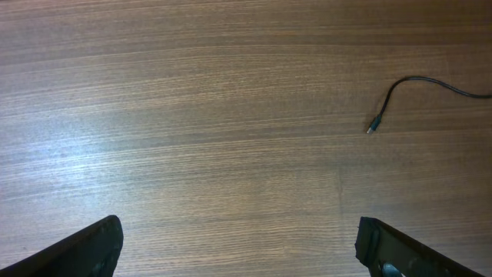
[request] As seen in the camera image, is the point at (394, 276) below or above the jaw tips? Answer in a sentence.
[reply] The point at (394, 276) appears below the jaw tips in the camera image.
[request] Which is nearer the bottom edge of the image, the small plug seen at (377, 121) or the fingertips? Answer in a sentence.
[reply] The fingertips are closer to the bottom edge than the small plug seen at (377, 121).
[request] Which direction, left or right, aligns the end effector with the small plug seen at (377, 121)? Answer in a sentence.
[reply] Compared with the jaws, the small plug seen at (377, 121) is off to the right.
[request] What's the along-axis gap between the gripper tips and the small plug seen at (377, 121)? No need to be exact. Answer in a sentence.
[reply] The remaining forward travel before the fingers are even with the small plug seen at (377, 121) is 9 in.
